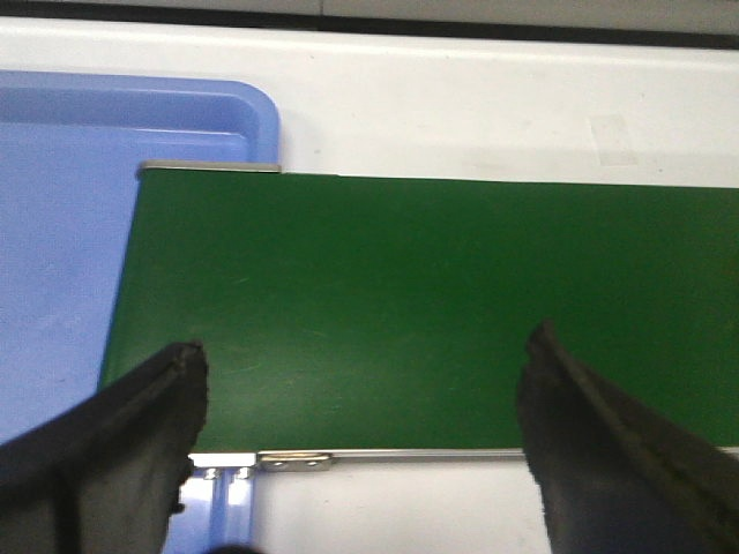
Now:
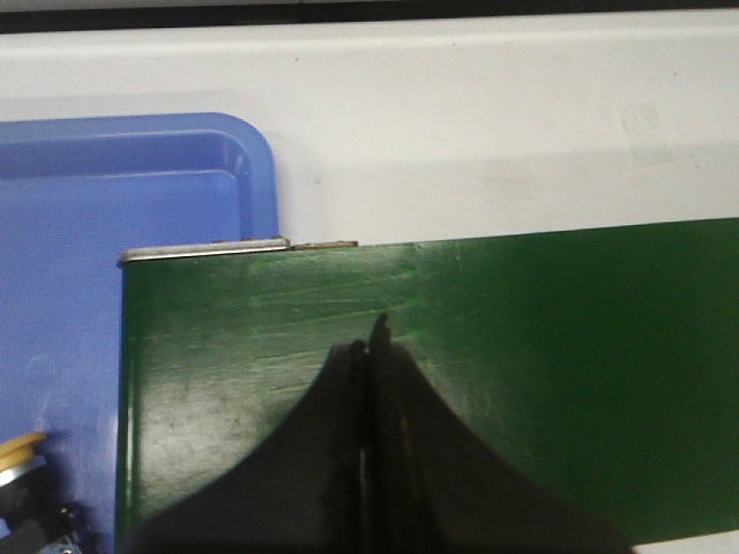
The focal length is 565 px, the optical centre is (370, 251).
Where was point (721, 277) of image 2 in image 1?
[658, 234]
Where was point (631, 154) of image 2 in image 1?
[598, 154]
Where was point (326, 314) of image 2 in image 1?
[304, 226]
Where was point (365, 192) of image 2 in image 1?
[358, 163]
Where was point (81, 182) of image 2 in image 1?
[116, 131]
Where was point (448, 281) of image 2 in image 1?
[413, 212]
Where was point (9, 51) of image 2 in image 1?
[74, 30]
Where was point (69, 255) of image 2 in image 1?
[97, 186]
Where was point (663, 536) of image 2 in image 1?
hidden
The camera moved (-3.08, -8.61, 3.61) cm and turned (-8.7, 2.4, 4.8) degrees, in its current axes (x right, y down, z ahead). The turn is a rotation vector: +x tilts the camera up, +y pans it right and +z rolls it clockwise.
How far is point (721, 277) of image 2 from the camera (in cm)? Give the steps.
In image 1: (658, 234)
Lens distortion: small
Corrected for the turn = (658, 234) rotated by (8.7, -2.4, -4.8) degrees = (628, 125)
Disparity in y = 125 - 277 = -152 px
Pixels from centre = 125 - 251 = -126 px
Depth = (focal length * move down - pixels from centre * move ahead) / disparity = (565 * (-8.61) - (-126) * 3.61) / (-152) = (-4864.65 - (-454.86)) / (-152) = -4409.79 / (-152) = 29.0 cm
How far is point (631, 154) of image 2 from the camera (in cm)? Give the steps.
In image 1: (598, 154)
Lens distortion: small
Corrected for the turn = (598, 154) rotated by (8.7, -2.4, -4.8) degrees = (567, 46)
Disparity in y = 46 - 154 = -108 px
Pixels from centre = 46 - 251 = -205 px
Depth = (focal length * move down - pixels from centre * move ahead) / disparity = (565 * (-8.61) - (-205) * 3.61) / (-108) = (-4864.65 - (-740.05)) / (-108) = -4124.6 / (-108) = 38.2 cm
